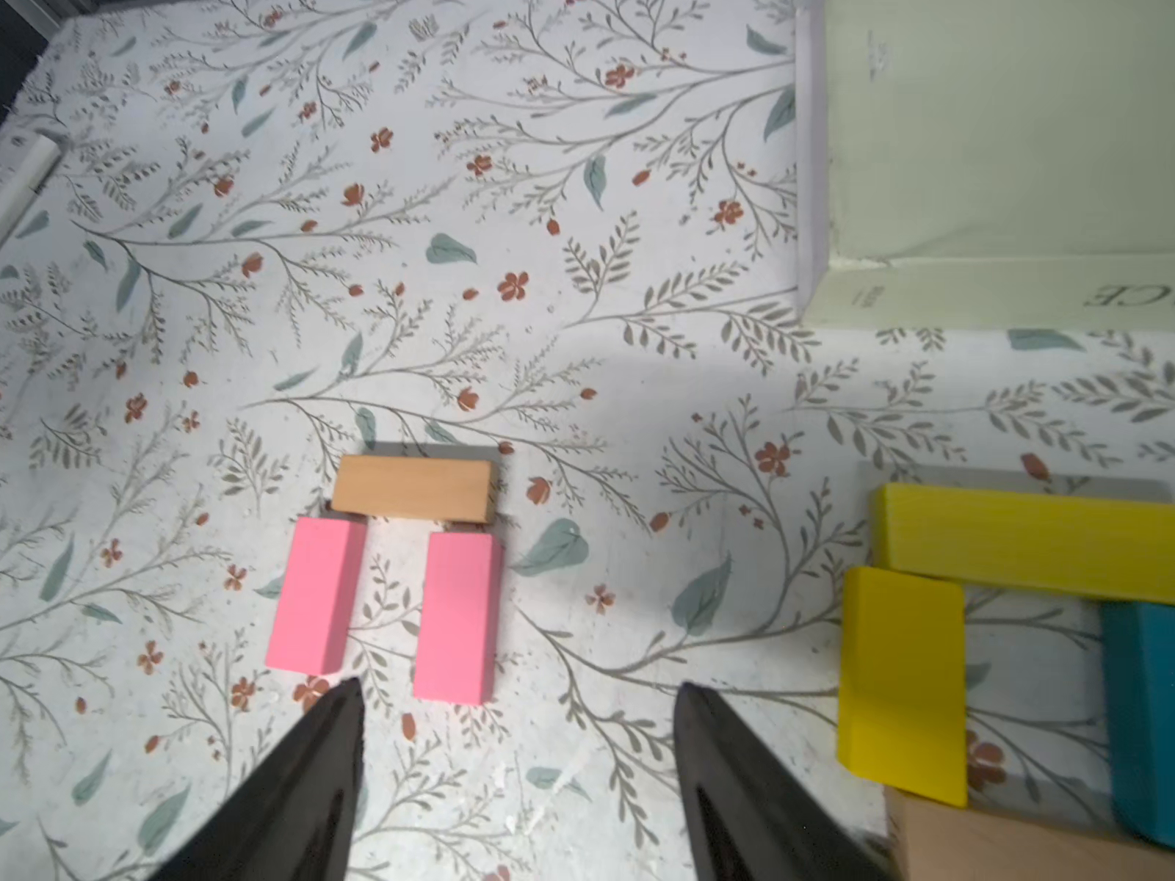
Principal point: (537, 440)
Along the camera axes (x right, y down, z forward), how far is the pale green book from the camera in each direction? Give signed values in inches.
=> (6.8, -3.5, 6.7)
